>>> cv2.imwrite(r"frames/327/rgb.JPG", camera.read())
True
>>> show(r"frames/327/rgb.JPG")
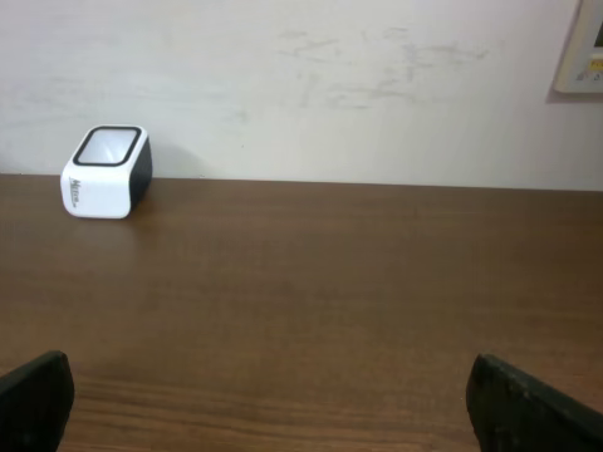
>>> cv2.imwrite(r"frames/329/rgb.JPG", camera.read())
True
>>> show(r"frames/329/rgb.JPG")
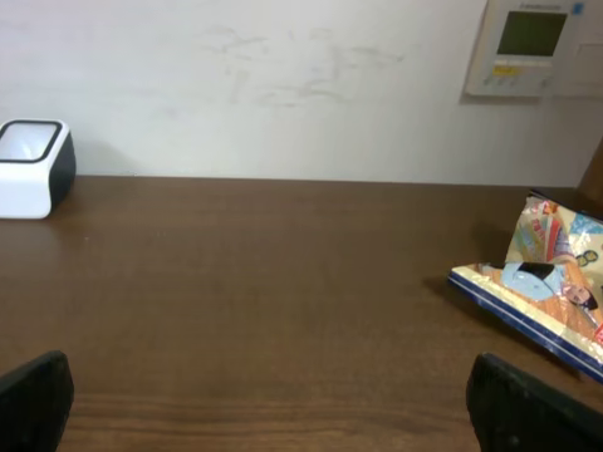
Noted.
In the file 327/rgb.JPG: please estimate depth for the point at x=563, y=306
Depth: 39.5 cm.
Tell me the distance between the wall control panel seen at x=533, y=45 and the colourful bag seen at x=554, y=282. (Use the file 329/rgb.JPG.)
Roughly 38.1 cm in a straight line.
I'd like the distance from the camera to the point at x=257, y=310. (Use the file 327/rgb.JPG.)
The depth is 37.1 cm.
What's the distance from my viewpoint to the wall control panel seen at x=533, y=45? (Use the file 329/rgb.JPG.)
Around 57.5 cm.
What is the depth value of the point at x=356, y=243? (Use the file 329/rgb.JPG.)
Roughly 48.8 cm.
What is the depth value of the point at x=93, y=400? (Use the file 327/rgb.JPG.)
The point at x=93, y=400 sits about 27.7 cm away.
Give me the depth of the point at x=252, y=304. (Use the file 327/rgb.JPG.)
The camera is 37.8 cm from the point at x=252, y=304.
